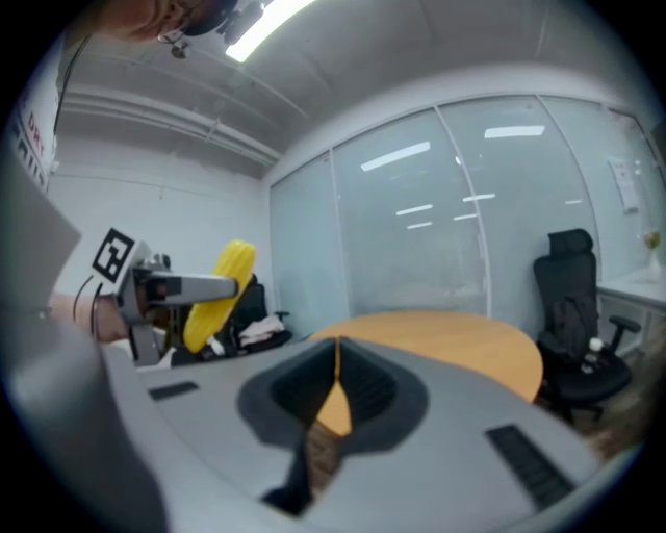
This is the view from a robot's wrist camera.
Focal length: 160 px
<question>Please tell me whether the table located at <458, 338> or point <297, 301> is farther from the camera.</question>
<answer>point <297, 301></answer>
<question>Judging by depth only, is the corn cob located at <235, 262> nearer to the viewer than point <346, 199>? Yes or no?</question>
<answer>yes</answer>
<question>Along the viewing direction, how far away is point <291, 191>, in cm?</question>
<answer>178.0cm</answer>
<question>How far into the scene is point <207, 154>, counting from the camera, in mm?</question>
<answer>1547mm</answer>
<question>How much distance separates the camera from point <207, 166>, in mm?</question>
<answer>1557mm</answer>
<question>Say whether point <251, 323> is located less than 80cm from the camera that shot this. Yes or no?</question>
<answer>no</answer>
